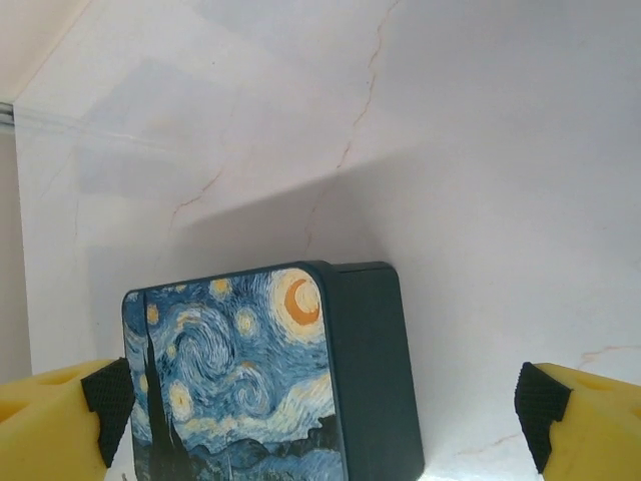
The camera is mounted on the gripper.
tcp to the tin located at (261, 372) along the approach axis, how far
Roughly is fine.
The tin located at (261, 372): 7 centimetres.

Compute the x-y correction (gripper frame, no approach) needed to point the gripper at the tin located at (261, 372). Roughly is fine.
You'd move 3 centimetres to the left and 7 centimetres down.

